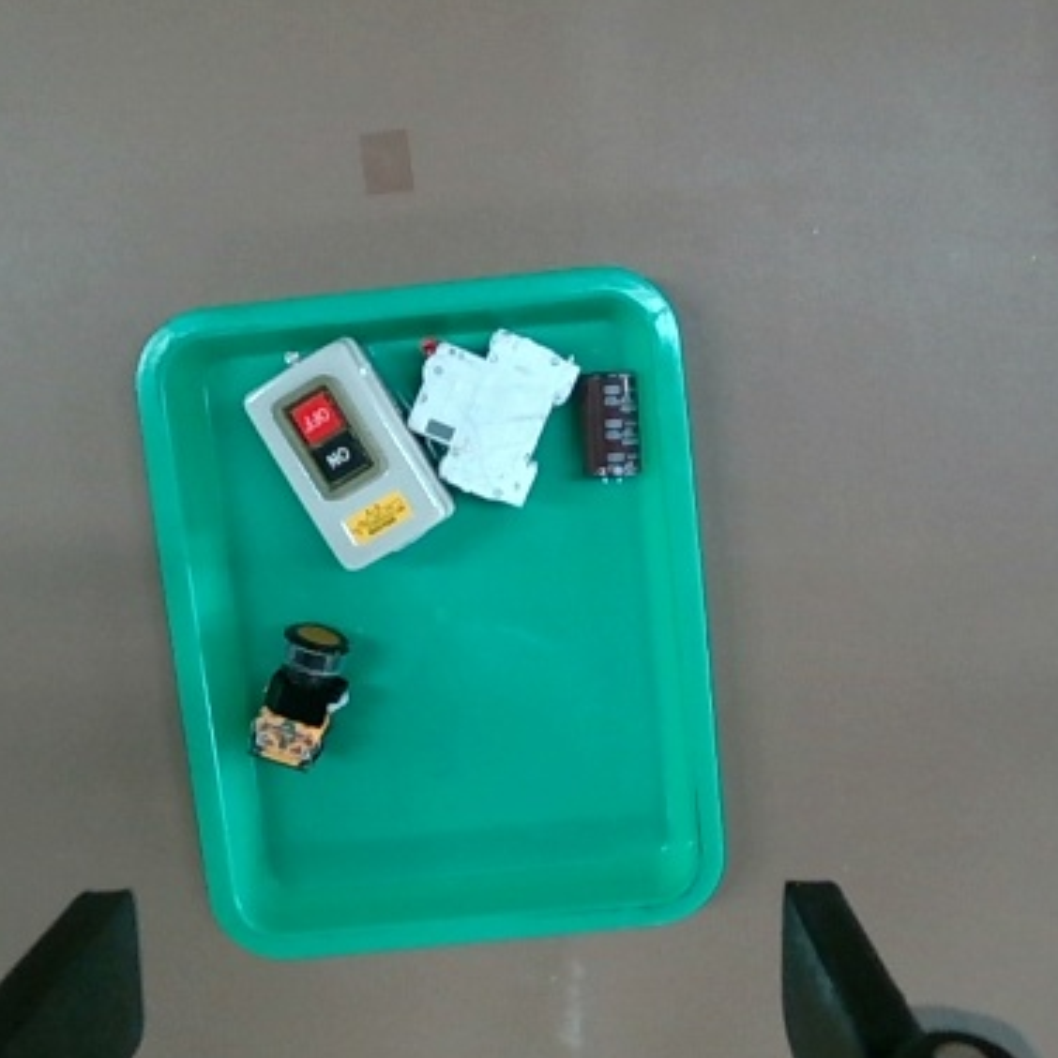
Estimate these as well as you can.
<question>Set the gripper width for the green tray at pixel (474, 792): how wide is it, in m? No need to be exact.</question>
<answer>Something like 0.26 meters.</answer>
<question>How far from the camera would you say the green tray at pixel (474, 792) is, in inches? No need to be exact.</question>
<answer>Somewhere near 23 inches.</answer>
